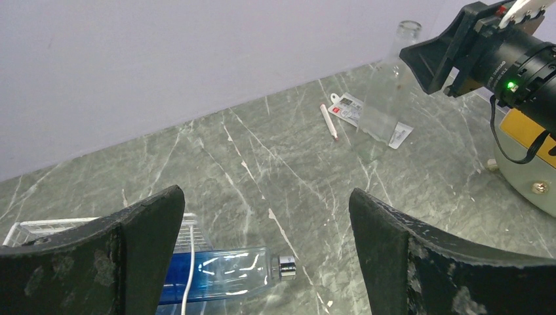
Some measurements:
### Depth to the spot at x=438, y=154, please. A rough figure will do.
Depth: 57 cm.

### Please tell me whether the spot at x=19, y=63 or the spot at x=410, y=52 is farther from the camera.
That would be the spot at x=19, y=63.

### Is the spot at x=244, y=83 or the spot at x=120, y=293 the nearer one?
It's the spot at x=120, y=293.

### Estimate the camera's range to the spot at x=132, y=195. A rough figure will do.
Close to 50 cm.

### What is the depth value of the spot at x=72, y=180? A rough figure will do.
Roughly 52 cm from the viewpoint.

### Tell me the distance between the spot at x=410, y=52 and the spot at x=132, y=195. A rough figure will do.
Looks like 50 cm.

